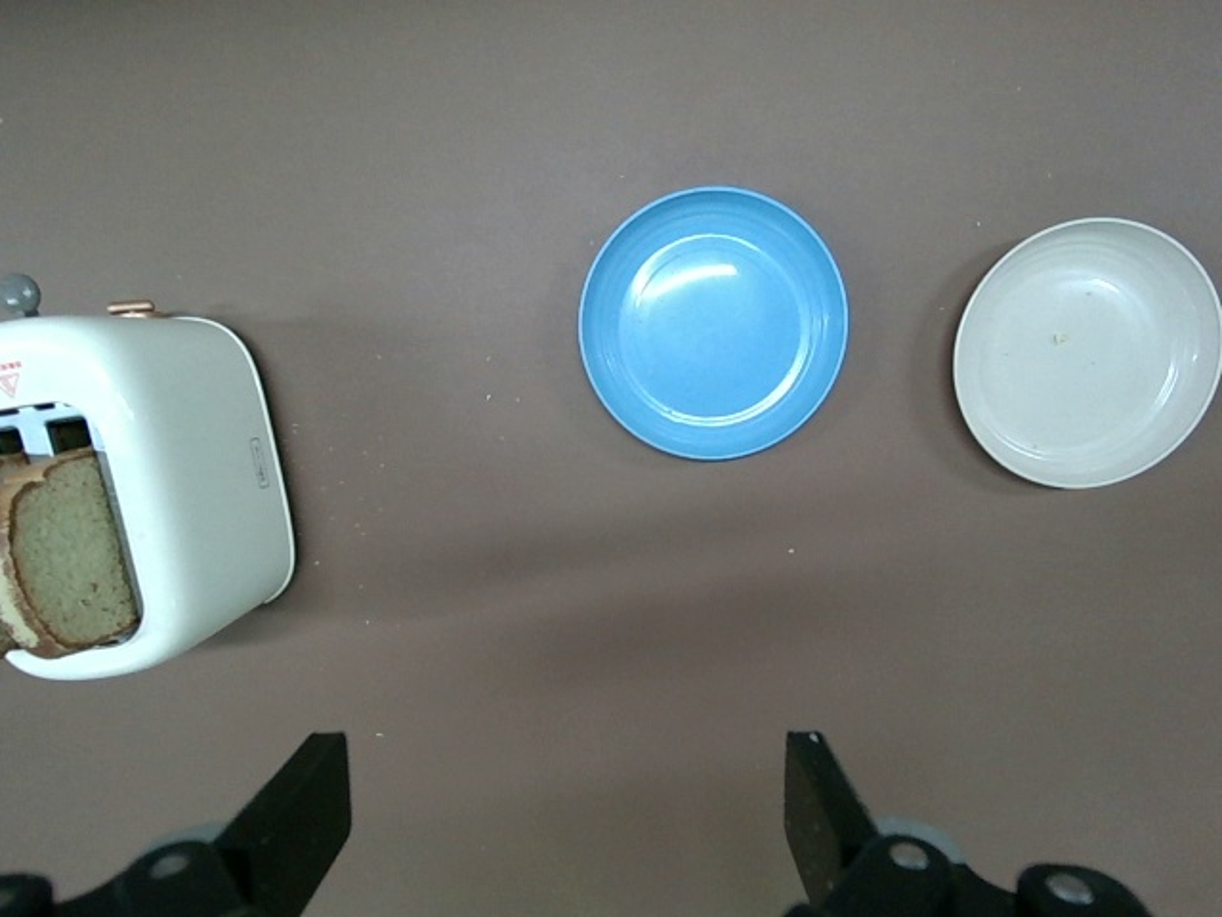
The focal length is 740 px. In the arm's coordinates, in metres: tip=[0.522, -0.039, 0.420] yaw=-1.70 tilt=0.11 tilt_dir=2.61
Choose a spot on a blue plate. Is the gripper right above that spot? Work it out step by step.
Blue plate: at (715, 304)
Where the gripper would land: (626, 445)
Offset right in the image ~ 0.069 m
Offset up in the image ~ 0.107 m
Image right, in the arm's axes = (cos(yaw), sin(yaw)) = (cos(-1.70), sin(-1.70)) = (-0.129, -0.992)
Image up, in the arm's axes = (-sin(yaw), cos(yaw)) = (0.992, -0.129)
Move = offset right * image right + offset up * image up = 0.069 * (-0.129, -0.992) + 0.107 * (0.992, -0.129) = (0.097, -0.082) m
Goal = tip + move = (0.522, -0.039) + (0.097, -0.082) = (0.619, -0.121) m
Distance to move = sqrt(0.097**2 + (-0.082)**2) = 0.127 m
Lined up (within 0.02 m)? 0.127 >= 0.02, so no
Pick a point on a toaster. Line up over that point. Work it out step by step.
Toaster: at (146, 386)
Where the gripper would land: (626, 445)
Offset right in the image ~ -0.285 m
Offset up in the image ~ 0.062 m
Image right, in the arm's axes = (cos(yaw), sin(yaw)) = (cos(-1.70), sin(-1.70)) = (-0.129, -0.992)
Image up, in the arm's axes = (-sin(yaw), cos(yaw)) = (0.992, -0.129)
Move = offset right * image right + offset up * image up = -0.285 * (-0.129, -0.992) + 0.062 * (0.992, -0.129) = (0.098, 0.275) m
Goal = tip + move = (0.522, -0.039) + (0.098, 0.275) = (0.620, 0.236) m
Distance to move = sqrt(0.098**2 + 0.275**2) = 0.292 m
Lined up before moving (within 0.02 m)? 0.292 >= 0.02, so no
